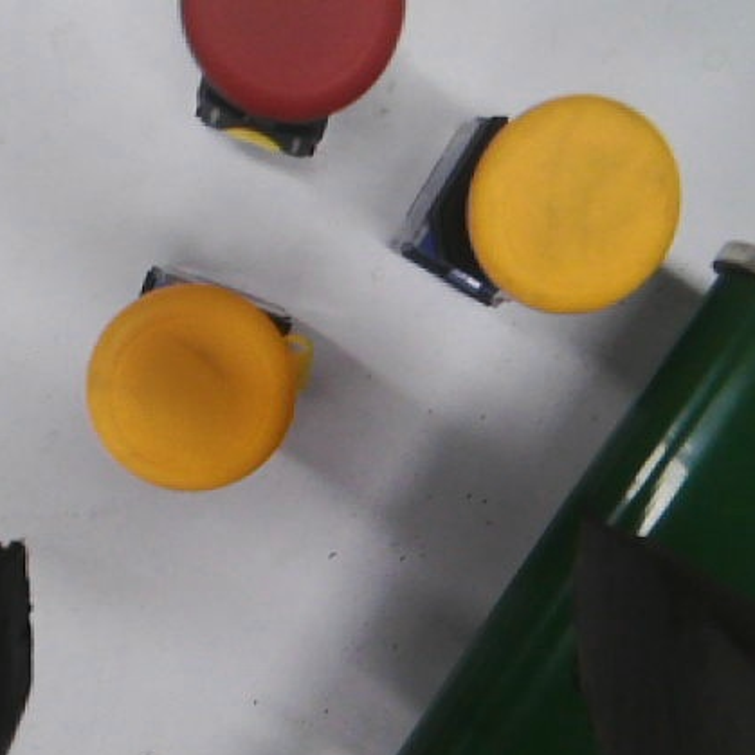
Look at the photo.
[INFO] sensor-to-red button at x=292, y=62 distance: 152 millimeters
[INFO] the yellow button at x=573, y=199 measured width: 38 millimeters
[INFO] depth to the yellow button at x=573, y=199: 159 millimeters
